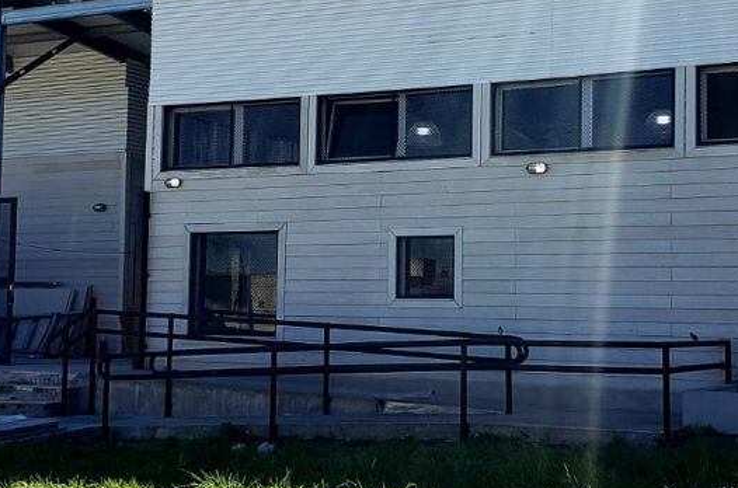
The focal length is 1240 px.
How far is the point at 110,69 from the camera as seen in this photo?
21.9 m

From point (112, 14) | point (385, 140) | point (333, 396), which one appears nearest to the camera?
point (333, 396)

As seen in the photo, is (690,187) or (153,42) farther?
(153,42)

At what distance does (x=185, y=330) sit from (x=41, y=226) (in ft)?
21.9

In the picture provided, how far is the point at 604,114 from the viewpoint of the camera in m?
14.3

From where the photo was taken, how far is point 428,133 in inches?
606

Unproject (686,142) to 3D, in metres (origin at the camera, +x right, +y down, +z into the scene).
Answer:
(3.55, -1.14, 13.70)

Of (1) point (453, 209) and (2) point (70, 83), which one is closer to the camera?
(1) point (453, 209)

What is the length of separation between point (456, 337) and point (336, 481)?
3.62 metres

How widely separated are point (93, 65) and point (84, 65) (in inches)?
7.3

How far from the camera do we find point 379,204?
1555 centimetres

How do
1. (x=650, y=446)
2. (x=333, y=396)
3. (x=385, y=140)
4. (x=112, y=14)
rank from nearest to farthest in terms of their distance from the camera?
1. (x=650, y=446)
2. (x=333, y=396)
3. (x=385, y=140)
4. (x=112, y=14)

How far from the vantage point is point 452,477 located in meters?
9.19

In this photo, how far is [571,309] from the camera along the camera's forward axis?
46.7 ft

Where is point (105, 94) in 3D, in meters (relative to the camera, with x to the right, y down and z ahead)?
(-4.66, -2.65, 21.88)

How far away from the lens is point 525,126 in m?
14.8

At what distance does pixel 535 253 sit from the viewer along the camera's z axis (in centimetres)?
1451

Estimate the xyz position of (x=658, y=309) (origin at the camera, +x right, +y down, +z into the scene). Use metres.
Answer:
(3.23, 0.72, 13.76)

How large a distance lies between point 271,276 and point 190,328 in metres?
1.32

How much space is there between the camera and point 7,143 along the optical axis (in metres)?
22.7

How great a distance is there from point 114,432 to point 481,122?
565 cm

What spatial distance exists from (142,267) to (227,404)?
8366 mm

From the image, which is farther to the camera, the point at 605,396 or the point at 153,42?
the point at 153,42
